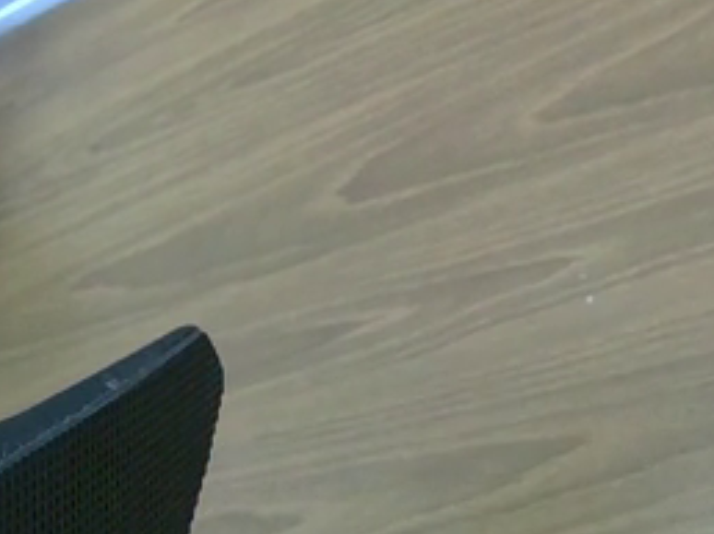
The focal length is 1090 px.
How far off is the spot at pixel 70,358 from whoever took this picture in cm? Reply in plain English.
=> Depth: 60.8 centimetres.
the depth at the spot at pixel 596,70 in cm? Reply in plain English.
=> It's 44.7 centimetres away.
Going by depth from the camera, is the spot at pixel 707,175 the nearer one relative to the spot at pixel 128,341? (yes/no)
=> Yes
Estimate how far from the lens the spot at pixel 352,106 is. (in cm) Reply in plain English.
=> Roughly 54.1 centimetres from the viewpoint.
